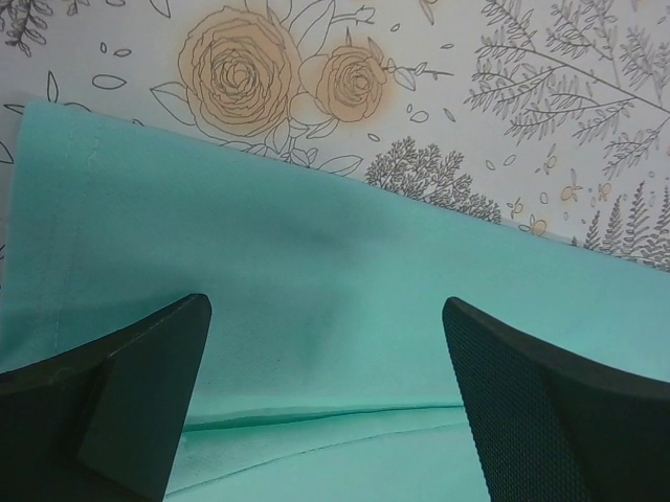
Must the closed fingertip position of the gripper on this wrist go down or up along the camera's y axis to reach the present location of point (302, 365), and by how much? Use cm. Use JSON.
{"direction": "down", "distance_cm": 3.1}

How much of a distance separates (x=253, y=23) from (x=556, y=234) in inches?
7.81

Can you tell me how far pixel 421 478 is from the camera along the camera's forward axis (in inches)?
10.57

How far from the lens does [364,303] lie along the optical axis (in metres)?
0.19

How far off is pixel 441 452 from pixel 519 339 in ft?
0.65

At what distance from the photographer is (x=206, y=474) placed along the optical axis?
6.71 inches

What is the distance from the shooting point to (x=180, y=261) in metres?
0.14

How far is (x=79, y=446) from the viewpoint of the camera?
0.07 meters

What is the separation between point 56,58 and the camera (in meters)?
0.11

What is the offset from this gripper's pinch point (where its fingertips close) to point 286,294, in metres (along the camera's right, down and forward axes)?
(-0.015, -0.002, 0.018)

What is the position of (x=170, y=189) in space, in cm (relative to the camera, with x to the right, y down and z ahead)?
(-5.1, -2.1, 13.4)

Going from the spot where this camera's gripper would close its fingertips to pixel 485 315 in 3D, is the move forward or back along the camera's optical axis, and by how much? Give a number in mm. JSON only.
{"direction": "back", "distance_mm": 30}

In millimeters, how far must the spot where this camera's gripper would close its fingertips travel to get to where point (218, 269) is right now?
41

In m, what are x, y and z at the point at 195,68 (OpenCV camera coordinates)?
(-0.041, -0.058, 0.127)

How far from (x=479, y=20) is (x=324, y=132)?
0.08 meters

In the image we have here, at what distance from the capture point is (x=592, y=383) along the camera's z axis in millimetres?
71

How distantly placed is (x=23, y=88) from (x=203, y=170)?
0.172 ft

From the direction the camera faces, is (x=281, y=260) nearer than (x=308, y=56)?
No

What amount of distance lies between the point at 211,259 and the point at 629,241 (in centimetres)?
27.3

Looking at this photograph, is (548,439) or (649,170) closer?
(548,439)

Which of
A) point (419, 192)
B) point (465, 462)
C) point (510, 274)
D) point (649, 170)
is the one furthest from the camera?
point (465, 462)

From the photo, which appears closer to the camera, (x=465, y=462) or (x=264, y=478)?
(x=264, y=478)

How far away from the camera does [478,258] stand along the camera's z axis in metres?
0.21

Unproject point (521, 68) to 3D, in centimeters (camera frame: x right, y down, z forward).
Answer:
(8.5, -8.1, 17.7)

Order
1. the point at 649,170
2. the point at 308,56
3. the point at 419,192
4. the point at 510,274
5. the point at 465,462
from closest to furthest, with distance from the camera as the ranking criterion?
the point at 308,56 < the point at 419,192 < the point at 510,274 < the point at 649,170 < the point at 465,462

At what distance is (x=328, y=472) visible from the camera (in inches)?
8.63

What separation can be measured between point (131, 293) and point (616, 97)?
245 millimetres
